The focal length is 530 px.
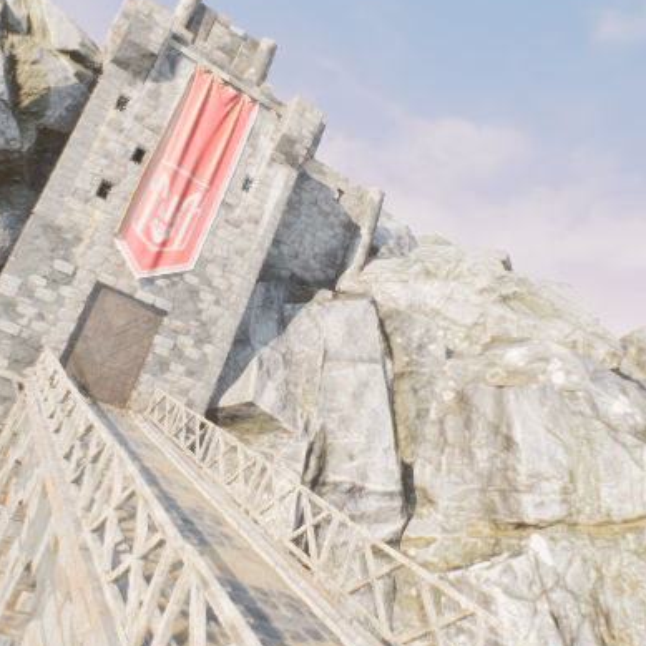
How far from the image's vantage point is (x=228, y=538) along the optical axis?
10.2 meters

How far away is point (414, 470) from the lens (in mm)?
23592

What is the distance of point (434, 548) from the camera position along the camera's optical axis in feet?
70.9

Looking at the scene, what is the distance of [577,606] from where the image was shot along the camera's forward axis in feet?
63.1

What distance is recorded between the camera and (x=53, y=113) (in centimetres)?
1865

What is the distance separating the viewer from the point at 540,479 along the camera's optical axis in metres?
21.5

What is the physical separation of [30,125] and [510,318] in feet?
75.4

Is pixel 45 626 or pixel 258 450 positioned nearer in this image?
pixel 45 626

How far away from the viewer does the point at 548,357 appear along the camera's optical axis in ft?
81.4

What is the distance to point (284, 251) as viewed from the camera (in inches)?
1035

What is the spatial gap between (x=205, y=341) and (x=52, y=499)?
12.7 meters

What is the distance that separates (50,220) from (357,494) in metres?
15.6

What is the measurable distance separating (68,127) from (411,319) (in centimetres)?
1813

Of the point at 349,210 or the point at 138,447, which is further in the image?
the point at 349,210

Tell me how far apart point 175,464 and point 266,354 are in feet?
31.8

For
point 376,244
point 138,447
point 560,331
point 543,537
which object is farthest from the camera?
point 376,244

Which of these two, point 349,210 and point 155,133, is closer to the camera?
point 155,133

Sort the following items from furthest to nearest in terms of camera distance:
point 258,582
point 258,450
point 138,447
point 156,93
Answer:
point 258,450 > point 156,93 > point 138,447 > point 258,582

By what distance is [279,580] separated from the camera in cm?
928

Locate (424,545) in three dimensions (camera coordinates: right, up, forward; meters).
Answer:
(3.49, -7.96, 21.80)

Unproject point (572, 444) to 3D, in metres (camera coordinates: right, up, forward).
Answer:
(9.04, -4.25, 22.27)

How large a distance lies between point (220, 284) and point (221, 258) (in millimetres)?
1091

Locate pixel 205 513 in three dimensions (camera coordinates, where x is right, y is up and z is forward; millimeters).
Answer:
(-2437, -3729, 11078)
